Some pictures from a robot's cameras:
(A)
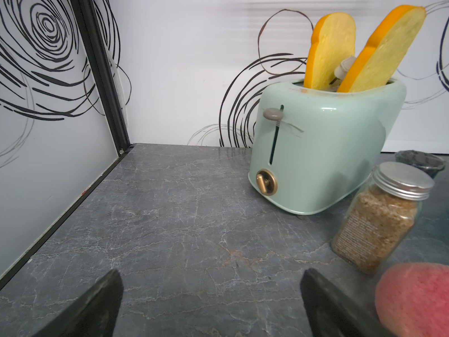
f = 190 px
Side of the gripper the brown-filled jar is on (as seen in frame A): right
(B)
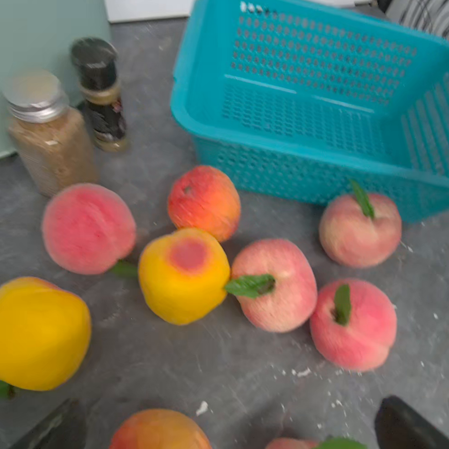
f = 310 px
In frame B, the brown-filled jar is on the left.
